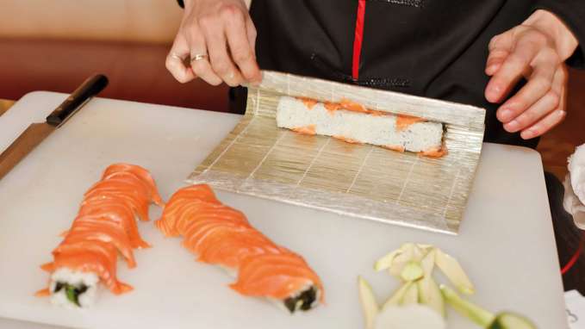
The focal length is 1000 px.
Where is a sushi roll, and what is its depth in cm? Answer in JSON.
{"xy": [239, 250], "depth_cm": 87.5}
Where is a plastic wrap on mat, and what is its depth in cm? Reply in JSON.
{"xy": [349, 162], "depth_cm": 104.1}
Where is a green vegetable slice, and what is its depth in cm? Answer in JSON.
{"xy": [454, 272], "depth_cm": 89.6}
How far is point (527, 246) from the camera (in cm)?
93.7
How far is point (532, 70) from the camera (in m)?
0.998
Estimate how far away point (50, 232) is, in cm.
94.6
